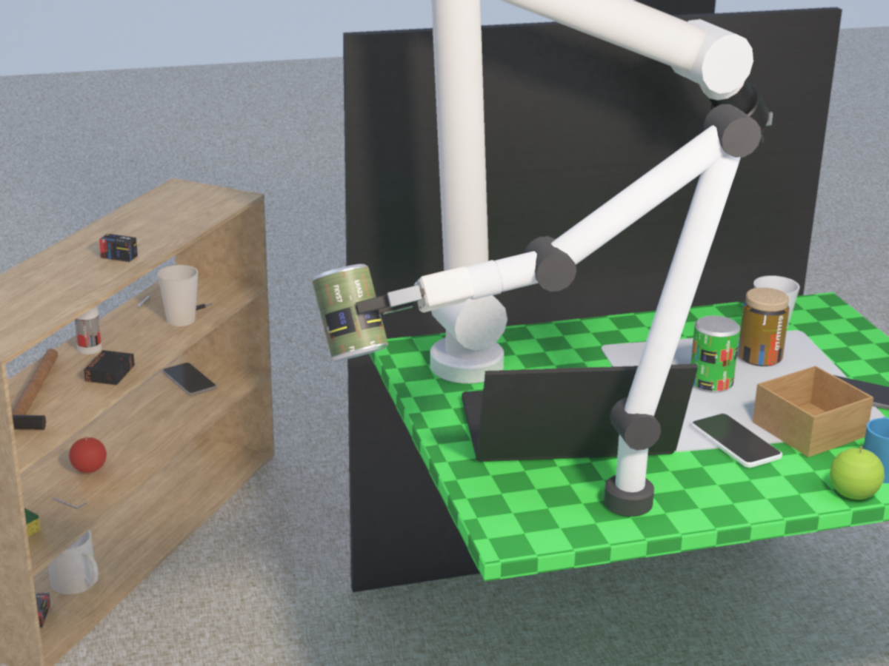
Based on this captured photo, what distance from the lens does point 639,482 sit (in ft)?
6.76

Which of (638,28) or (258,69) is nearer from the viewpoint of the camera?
(638,28)

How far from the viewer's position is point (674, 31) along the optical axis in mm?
2273

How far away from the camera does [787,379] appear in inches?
91.31

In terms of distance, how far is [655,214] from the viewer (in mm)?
2755

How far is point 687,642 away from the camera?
281.5 cm

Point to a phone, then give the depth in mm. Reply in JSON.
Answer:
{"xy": [736, 440], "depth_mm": 2249}

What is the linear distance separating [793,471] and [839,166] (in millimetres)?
3395

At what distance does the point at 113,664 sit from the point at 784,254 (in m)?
1.51

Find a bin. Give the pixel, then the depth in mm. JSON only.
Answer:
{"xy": [815, 400], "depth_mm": 2363}

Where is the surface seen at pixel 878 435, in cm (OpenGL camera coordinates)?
(63.7, -15.1, -214.0)

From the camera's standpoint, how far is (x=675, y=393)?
2.12 metres

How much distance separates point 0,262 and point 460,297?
2.93 metres

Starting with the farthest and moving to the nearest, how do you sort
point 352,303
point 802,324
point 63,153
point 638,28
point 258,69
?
point 258,69 → point 63,153 → point 802,324 → point 638,28 → point 352,303

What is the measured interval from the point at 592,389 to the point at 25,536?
1.09 metres

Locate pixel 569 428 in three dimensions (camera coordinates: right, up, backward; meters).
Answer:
(0.185, -0.141, -2.156)

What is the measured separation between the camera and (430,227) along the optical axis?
103.98 inches

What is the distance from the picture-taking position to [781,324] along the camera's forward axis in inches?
96.85

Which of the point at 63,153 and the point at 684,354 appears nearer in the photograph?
the point at 684,354
